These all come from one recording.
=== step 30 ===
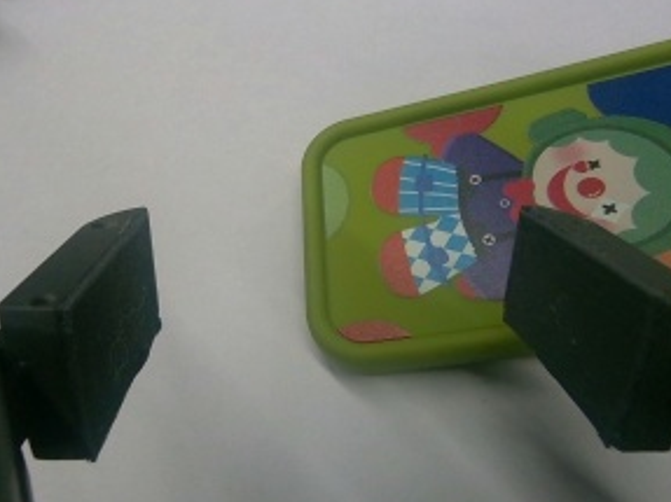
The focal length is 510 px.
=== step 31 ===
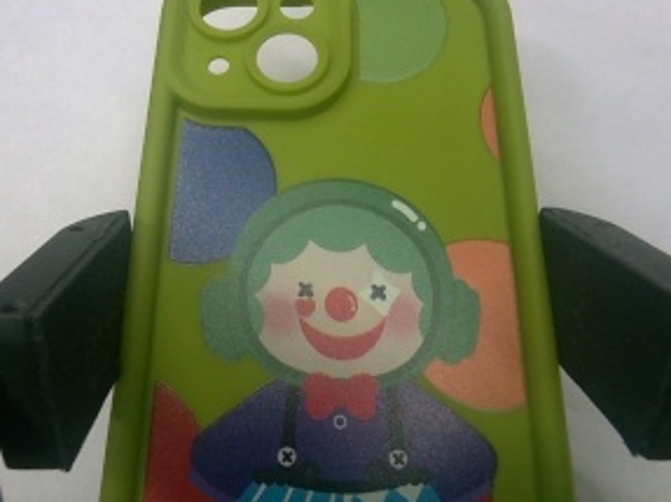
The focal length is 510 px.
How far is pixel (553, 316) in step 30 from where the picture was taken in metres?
0.089 m
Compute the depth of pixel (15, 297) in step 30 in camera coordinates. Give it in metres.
0.067 m
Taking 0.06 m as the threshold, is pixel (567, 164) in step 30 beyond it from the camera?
Yep
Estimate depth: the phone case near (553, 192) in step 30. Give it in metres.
0.131 m
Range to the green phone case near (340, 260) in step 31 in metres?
0.084 m
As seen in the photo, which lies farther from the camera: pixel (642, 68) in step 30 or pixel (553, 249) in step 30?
Pixel (642, 68) in step 30
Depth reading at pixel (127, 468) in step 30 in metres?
0.136 m
